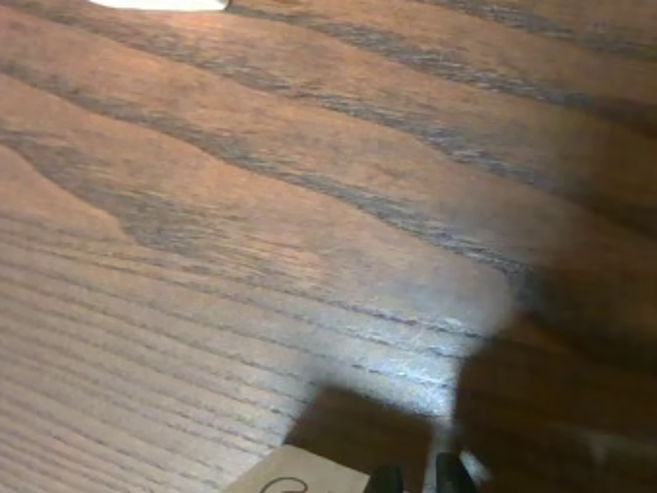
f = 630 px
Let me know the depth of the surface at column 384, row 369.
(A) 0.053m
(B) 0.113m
B
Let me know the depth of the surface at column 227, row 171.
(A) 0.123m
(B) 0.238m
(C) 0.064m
A
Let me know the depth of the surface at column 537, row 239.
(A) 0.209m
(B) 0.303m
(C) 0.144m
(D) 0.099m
D
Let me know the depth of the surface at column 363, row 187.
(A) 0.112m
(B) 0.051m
A
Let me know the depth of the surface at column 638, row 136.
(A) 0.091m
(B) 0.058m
A
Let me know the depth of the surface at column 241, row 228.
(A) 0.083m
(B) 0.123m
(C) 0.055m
B
